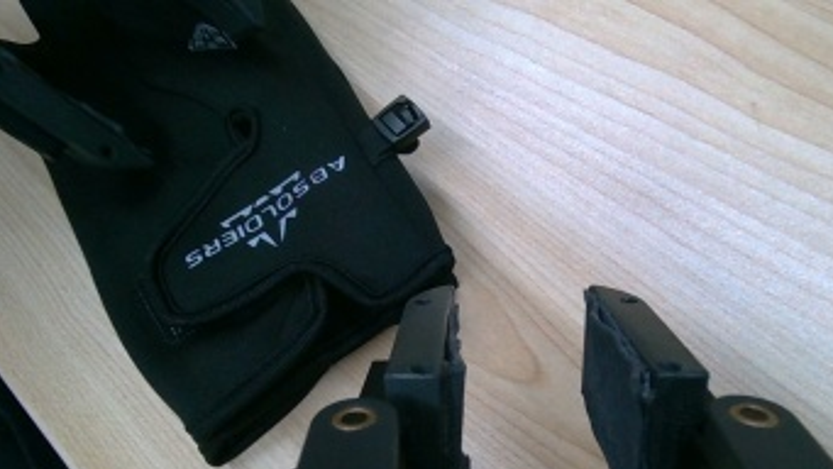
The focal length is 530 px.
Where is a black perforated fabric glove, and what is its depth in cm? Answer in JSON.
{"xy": [250, 218], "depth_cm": 15.0}
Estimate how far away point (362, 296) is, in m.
0.145
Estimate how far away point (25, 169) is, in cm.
21.0
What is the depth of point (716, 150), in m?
0.159
